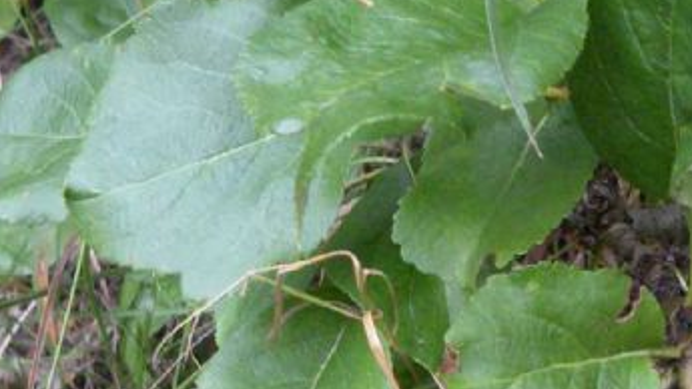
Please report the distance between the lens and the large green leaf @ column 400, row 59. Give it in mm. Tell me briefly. Around 465 millimeters.
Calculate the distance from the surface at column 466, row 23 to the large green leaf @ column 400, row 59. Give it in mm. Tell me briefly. It's about 21 millimeters.
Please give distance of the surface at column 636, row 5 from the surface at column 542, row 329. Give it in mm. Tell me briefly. 67 millimeters or so.
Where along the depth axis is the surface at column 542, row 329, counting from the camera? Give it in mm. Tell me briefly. It's about 493 millimeters away.
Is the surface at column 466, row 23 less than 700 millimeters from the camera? yes
